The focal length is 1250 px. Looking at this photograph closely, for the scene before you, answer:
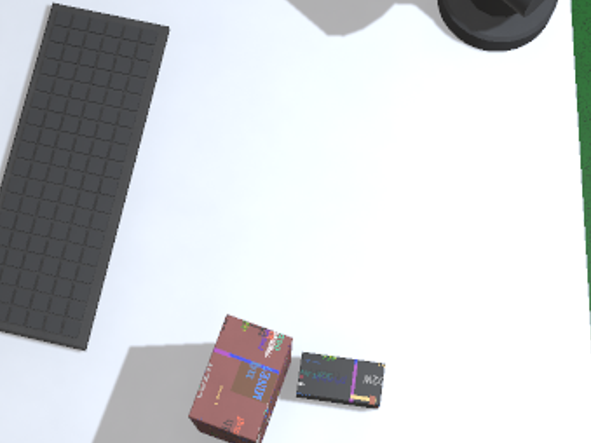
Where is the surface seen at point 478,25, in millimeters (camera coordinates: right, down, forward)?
(190, -204, 1322)

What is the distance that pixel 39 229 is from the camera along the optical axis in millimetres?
1280

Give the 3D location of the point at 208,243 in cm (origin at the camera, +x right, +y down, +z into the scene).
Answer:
(-9.0, 2.3, 129.7)

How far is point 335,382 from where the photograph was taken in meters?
1.230

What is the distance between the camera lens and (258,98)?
4.385 feet

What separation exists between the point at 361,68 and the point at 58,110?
325mm

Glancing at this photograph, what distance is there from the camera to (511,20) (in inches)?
52.14

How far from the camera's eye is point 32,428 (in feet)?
4.092

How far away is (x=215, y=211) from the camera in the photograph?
1.305 metres

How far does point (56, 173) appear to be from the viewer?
1.295 meters

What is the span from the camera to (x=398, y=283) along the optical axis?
4.231 feet

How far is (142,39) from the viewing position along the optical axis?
4.374 ft

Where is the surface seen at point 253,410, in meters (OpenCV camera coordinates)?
(-0.037, 0.165, 1.093)
